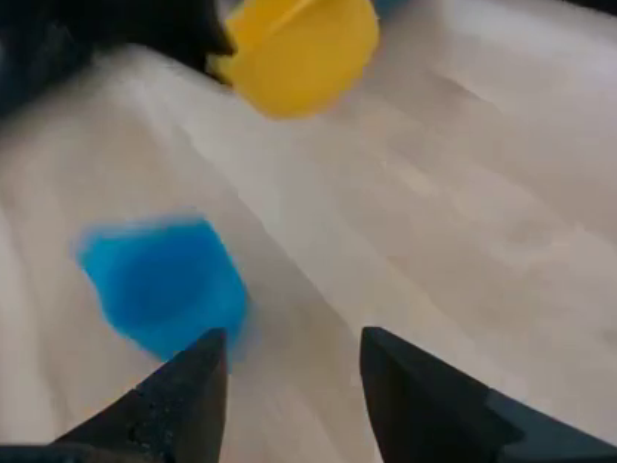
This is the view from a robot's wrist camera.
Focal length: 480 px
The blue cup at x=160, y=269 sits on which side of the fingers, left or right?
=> left
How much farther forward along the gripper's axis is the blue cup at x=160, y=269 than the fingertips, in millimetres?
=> 180
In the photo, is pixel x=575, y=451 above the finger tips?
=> no
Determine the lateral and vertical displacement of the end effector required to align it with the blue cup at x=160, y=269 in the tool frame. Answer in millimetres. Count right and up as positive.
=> -64, -51
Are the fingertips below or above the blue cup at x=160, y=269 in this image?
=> below
